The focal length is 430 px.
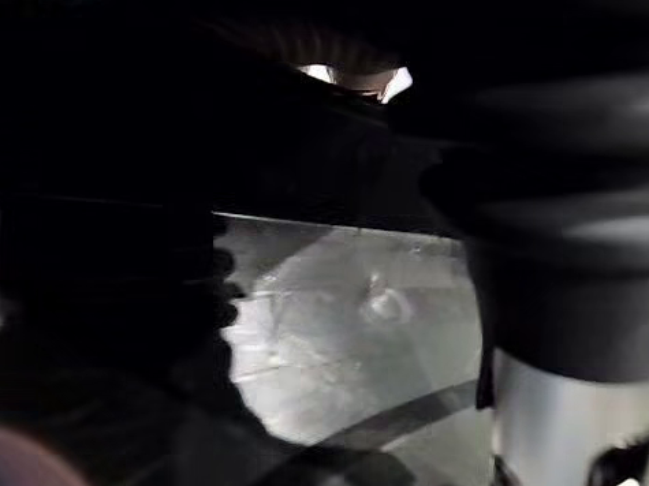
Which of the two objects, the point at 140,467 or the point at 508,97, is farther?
the point at 140,467

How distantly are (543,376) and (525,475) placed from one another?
0.02 meters

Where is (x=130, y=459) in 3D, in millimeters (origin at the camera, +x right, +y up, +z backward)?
(-39, -44, -82)

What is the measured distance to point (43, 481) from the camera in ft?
0.24

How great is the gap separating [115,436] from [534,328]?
8.2 centimetres

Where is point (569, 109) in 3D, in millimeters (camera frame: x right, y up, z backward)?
(27, 15, -51)

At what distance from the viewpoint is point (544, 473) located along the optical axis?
0.246 feet

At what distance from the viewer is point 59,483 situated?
7.4cm

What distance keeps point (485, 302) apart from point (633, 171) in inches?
1.10

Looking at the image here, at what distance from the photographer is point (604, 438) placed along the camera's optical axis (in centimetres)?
6.9

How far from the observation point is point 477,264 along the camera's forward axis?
0.07 meters

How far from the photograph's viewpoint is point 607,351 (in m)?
0.06

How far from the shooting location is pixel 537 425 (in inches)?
2.84

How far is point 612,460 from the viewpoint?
0.07 metres

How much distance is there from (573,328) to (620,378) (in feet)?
0.04

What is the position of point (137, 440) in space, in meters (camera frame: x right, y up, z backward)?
(-0.039, -0.041, -0.085)

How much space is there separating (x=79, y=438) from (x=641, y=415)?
0.330 ft

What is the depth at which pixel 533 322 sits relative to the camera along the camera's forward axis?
65 millimetres

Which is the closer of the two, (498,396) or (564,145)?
(564,145)

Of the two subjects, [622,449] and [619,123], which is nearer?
[619,123]
